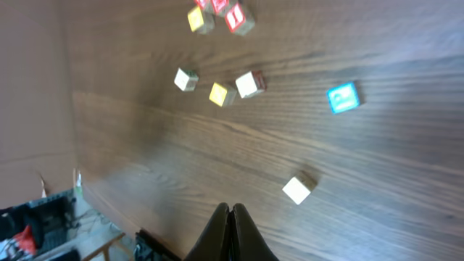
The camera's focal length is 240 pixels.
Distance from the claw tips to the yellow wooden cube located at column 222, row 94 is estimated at 0.30 meters.
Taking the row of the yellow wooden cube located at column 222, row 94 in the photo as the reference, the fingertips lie below it.
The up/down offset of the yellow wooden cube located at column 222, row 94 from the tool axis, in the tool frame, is 0.04 meters down.
